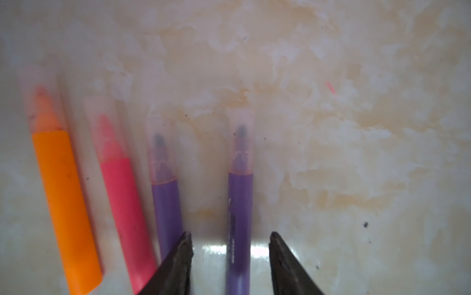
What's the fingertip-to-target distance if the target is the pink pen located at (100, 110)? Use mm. 108 millimetres
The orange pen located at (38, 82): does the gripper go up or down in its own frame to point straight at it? up
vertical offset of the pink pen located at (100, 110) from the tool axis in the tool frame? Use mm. up 61 millimetres
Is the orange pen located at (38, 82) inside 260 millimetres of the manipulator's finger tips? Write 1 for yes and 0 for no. 1
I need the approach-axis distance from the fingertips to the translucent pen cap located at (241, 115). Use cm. 4.1 centimetres
